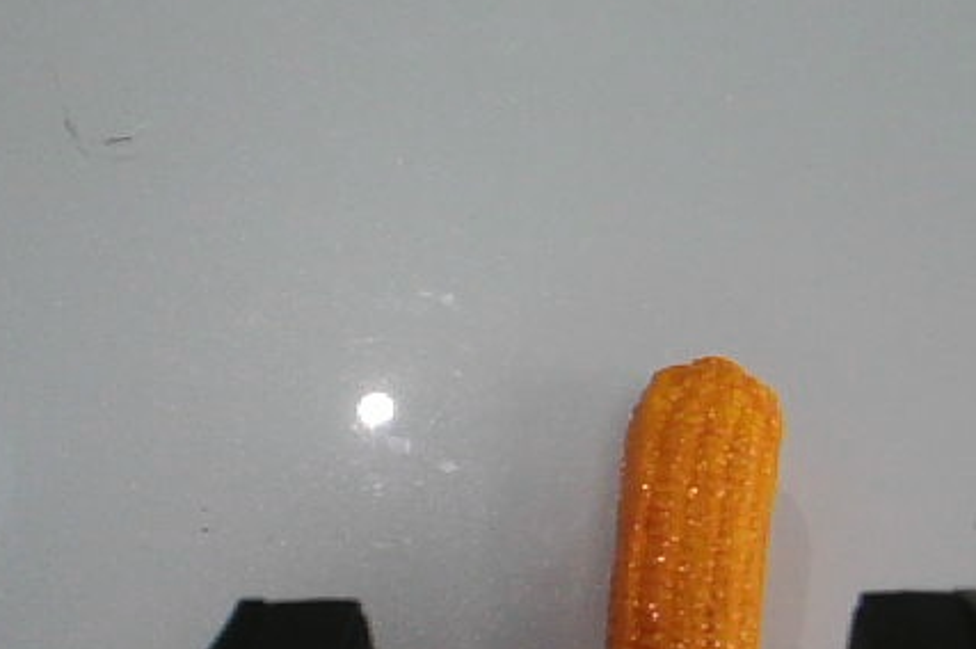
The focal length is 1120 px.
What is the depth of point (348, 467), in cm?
36.2
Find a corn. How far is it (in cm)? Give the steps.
Location: (700, 458)
Endpoints: (612, 597), (760, 612)
Size in the image = sqrt((760 - 612)^2 + (612 - 597)^2) = 149 px
True size ≈ 4.0 cm
Depth = focal length * true size / size in the image = 1120 * 4.0 / 149 = 30.1 cm
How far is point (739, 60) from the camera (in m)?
0.458
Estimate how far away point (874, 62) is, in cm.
45.6
